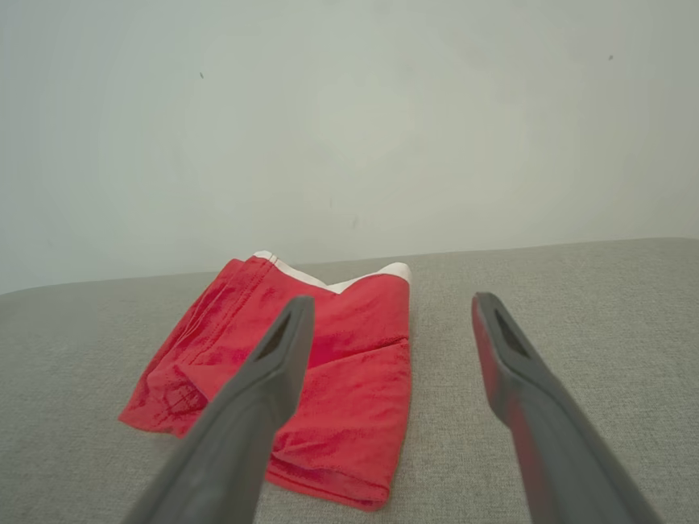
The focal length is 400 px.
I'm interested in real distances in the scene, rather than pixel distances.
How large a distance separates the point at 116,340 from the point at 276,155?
1.197 ft

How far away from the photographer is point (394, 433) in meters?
0.216

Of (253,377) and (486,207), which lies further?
(486,207)

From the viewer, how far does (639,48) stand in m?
0.479

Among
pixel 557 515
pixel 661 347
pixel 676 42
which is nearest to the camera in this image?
pixel 557 515

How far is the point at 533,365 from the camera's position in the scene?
7.8cm

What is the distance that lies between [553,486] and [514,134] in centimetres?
58.2

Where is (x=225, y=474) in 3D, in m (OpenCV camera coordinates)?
(-0.020, 0.034, 0.064)

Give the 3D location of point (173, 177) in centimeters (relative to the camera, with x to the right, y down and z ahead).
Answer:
(-28.4, -13.8, 70.1)

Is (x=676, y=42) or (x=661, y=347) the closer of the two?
(x=661, y=347)

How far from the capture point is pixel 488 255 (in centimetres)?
44.1

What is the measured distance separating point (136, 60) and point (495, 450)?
2.351 ft

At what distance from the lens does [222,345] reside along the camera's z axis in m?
0.278

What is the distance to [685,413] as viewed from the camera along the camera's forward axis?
19.6cm

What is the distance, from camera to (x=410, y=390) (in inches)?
9.76

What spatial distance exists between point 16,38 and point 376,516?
85.9 cm

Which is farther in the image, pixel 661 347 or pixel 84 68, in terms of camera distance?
pixel 84 68

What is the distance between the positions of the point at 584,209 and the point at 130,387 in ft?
1.999

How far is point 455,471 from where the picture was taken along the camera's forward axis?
200 mm

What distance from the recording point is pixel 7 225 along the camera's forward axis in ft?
2.684

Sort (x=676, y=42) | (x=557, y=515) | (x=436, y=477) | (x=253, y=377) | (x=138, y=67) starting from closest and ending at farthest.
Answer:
(x=557, y=515) < (x=253, y=377) < (x=436, y=477) < (x=676, y=42) < (x=138, y=67)

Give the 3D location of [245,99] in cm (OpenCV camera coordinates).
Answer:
(-15.0, -24.0, 62.8)

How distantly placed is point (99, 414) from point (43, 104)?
0.629 metres
